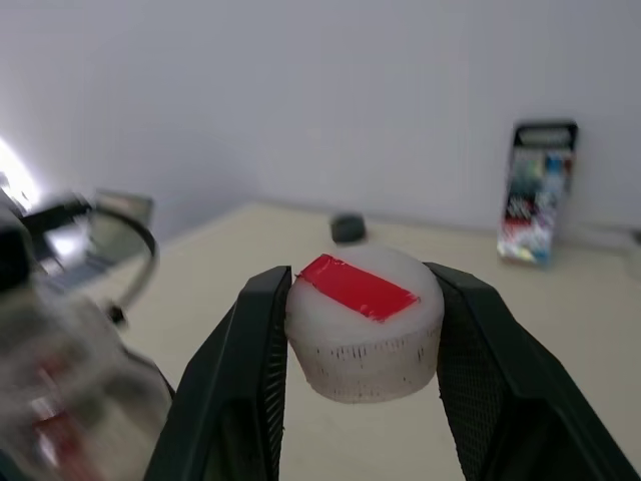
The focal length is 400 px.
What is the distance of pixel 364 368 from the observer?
0.257 ft

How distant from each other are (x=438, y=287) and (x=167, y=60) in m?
0.907

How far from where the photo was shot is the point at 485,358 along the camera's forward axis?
0.064 m

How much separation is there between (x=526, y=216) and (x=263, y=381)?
54.0 centimetres

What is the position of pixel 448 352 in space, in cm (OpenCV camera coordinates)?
(2.8, 2.4, 8.3)

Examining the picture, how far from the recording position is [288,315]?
0.086m

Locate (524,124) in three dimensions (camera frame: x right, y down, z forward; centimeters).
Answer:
(27.8, -15.3, 52.2)

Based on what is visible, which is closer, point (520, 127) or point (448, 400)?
point (448, 400)

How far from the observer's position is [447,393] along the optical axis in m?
0.083

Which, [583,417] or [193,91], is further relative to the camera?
[193,91]

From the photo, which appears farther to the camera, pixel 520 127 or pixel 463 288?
pixel 520 127

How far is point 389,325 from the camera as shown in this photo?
0.250 ft

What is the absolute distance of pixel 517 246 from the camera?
0.526 m

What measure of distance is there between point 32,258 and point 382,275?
169 millimetres

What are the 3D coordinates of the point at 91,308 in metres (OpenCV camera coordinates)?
(-0.085, 0.026, 0.150)

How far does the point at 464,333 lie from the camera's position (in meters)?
0.074

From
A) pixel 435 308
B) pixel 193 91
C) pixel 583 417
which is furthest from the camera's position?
pixel 193 91

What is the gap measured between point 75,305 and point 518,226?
0.521 meters

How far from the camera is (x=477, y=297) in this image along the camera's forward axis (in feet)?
0.248

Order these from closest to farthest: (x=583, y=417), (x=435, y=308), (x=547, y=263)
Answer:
(x=583, y=417) < (x=435, y=308) < (x=547, y=263)

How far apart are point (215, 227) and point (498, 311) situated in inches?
29.56

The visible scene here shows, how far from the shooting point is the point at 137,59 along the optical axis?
866mm

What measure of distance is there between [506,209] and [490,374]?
0.525m
